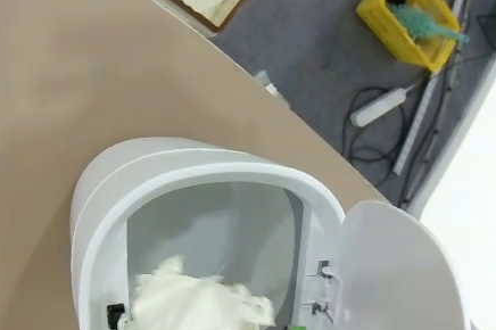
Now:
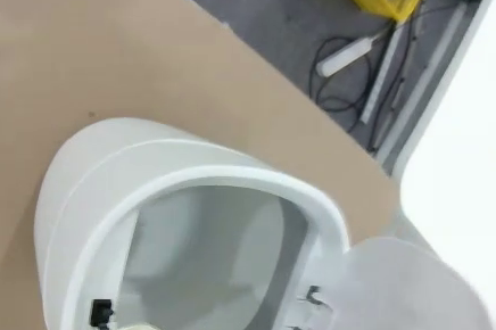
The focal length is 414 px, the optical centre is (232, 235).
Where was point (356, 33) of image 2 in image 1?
[391, 83]
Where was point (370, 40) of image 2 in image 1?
[404, 90]
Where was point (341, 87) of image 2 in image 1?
[375, 137]
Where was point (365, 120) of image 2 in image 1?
[398, 171]
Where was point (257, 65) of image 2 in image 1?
[278, 105]
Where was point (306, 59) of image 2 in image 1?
[341, 109]
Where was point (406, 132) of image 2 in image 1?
hidden
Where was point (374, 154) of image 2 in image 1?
[406, 205]
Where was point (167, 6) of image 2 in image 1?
[195, 47]
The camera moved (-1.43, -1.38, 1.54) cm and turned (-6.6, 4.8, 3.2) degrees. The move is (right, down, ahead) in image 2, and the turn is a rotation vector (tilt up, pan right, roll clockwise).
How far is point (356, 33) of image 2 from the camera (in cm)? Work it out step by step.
Match in image 1: (391, 83)
Lens distortion: too large to triangulate
Depth ≈ 135.0 cm
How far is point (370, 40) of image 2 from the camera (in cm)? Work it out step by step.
Match in image 1: (404, 90)
Lens distortion: too large to triangulate
Depth ≈ 137.9 cm
